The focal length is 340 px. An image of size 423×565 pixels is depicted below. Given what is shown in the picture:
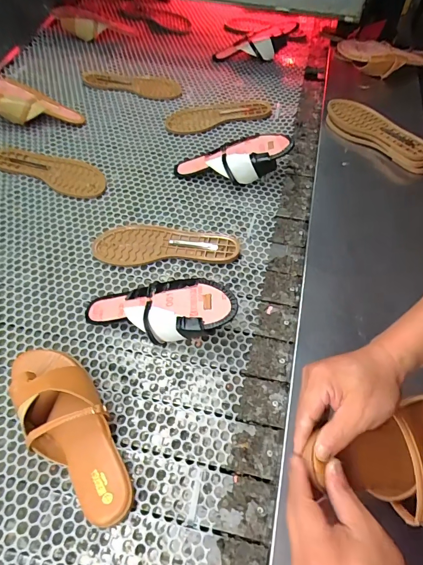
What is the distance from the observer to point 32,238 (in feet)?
2.147

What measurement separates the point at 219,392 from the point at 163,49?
104.9 cm

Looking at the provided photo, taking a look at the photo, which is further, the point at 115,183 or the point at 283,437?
the point at 115,183

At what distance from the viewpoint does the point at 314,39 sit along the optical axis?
107.6 centimetres

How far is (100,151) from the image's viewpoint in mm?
804

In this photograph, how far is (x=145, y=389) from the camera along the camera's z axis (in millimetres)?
494

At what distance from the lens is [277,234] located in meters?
0.650

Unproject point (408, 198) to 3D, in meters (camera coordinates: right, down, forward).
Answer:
(0.393, -0.167, 0.672)

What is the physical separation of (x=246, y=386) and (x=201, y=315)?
123 millimetres

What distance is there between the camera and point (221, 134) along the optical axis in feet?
2.721

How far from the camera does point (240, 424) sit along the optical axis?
46.1cm

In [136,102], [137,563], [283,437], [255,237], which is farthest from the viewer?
[136,102]

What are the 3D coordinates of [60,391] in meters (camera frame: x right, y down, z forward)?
(-0.189, 0.138, 0.430)

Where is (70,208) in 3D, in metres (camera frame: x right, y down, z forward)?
(-0.278, -0.145, 0.697)

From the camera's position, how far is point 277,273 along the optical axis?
60.3 centimetres

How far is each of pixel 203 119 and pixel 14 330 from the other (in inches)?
25.11

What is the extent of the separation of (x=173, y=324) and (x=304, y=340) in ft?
0.657

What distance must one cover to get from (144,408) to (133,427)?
0.028m

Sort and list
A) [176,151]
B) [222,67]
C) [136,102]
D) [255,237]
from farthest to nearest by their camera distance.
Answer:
[222,67]
[136,102]
[176,151]
[255,237]

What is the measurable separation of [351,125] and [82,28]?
33.32 inches

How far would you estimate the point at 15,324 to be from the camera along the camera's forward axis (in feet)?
1.834

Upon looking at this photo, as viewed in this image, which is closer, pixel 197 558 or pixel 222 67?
pixel 197 558

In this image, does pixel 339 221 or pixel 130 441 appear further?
pixel 339 221
